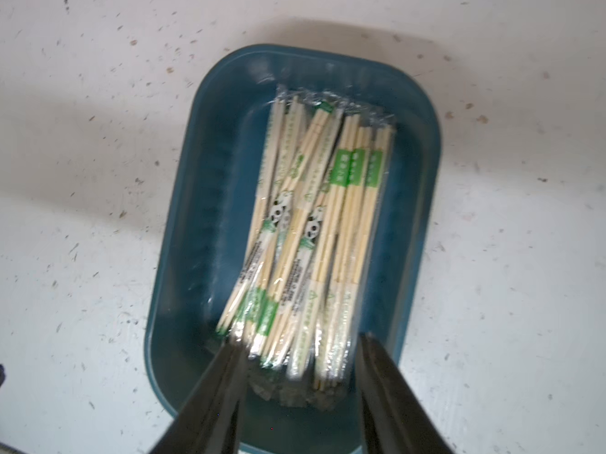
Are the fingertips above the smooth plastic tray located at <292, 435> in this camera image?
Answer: yes
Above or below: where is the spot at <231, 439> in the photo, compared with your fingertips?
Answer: below
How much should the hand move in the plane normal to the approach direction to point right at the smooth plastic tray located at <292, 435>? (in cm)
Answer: left by 0.2cm and down by 16.5cm
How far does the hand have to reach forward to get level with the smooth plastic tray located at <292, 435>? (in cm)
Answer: 6.4cm
